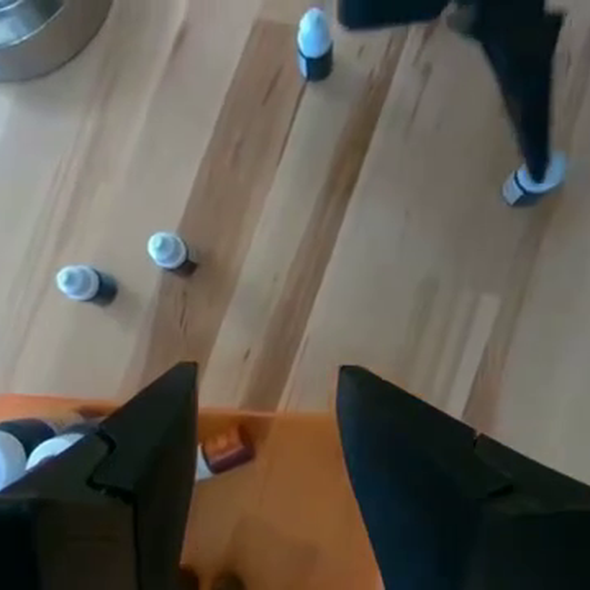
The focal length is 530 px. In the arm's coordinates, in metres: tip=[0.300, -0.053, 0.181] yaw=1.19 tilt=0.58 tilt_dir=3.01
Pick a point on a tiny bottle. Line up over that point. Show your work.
Tiny bottle: pixel (84, 284)
Going straight down, the gripper lands at: (302, 404)
Offset right in the picture ~ -0.112 m
Offset up in the picture ~ 0.063 m
Picture right, in the arm's axes = (cos(yaw), sin(yaw)) = (cos(1.19), sin(1.19)) = (0.372, 0.928)
Picture up, in the arm's axes = (-sin(yaw), cos(yaw)) = (-0.928, 0.372)
Move = offset right * picture right + offset up * picture up = -0.112 * (0.372, 0.928) + 0.063 * (-0.928, 0.372) = (-0.100, -0.081) m
New position = tip + move = (0.300, -0.053) + (-0.100, -0.081) = (0.200, -0.134) m
Distance to move = sqrt((-0.100)**2 + (-0.081)**2) = 0.129 m
Lined up before the move (within 0.02 m)? 0.129 >= 0.02, so no
